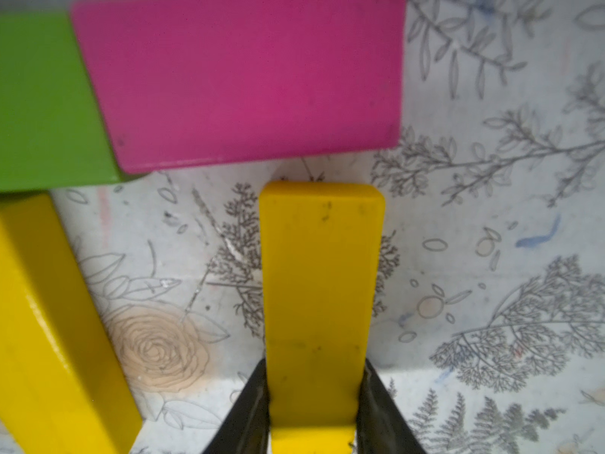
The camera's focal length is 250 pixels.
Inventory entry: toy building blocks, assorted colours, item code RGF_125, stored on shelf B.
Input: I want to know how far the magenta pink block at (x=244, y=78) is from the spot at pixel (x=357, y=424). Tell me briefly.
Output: 10.2 cm or so.
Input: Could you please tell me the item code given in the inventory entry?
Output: The item code is RGF_125.
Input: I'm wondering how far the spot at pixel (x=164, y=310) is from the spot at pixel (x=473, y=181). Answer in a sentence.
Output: It's about 10.4 cm.
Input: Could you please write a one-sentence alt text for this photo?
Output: A gripper's dark fingers close around a yellow block, with green, pink and yellow blocks nearby on a surface printed with plant drawings.
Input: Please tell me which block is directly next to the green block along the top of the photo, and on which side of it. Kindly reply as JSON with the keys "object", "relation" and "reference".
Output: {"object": "pink block", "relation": "to the right of", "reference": "green block"}
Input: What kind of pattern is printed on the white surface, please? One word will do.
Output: Floral
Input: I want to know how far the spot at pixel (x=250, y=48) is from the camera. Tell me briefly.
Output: Looks like 4.9 cm.
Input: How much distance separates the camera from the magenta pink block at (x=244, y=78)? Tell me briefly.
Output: About 5.1 cm from the camera.
